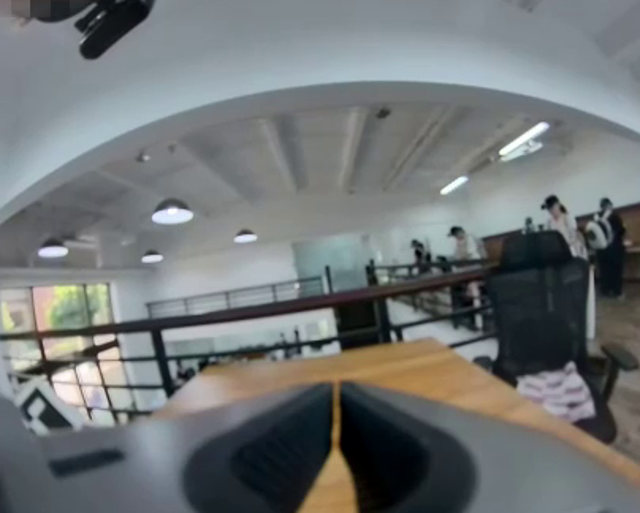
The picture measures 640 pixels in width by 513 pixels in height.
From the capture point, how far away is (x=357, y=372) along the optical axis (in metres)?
0.744

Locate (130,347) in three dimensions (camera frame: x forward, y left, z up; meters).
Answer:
(5.059, 4.915, -2.289)

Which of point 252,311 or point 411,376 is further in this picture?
point 252,311

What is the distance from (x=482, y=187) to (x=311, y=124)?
4443mm

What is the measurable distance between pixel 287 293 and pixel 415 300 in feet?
11.568

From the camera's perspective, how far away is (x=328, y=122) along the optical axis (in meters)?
3.964

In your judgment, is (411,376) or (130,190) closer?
(411,376)

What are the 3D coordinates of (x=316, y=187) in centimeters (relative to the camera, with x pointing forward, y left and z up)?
(630.6, 11.5, 186.0)

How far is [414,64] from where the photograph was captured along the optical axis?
4.038 feet

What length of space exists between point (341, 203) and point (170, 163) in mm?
4124

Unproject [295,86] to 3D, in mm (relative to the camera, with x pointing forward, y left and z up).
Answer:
(1217, 152, 982)

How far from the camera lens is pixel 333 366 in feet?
2.734

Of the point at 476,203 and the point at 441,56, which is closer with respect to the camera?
the point at 441,56

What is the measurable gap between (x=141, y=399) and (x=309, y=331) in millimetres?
4300

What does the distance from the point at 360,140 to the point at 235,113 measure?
3.692 metres

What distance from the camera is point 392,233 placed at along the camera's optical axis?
6.109 meters

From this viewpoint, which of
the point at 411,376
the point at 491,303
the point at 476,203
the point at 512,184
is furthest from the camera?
the point at 476,203

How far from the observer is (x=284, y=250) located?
626.5 centimetres

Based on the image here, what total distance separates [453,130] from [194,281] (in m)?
7.127

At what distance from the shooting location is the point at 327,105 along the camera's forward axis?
1.408 metres

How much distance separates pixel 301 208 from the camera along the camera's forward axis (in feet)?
20.849

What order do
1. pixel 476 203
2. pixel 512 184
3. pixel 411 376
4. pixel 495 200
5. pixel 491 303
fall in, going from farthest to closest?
pixel 476 203
pixel 495 200
pixel 512 184
pixel 491 303
pixel 411 376

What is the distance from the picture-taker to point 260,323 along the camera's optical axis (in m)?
5.992
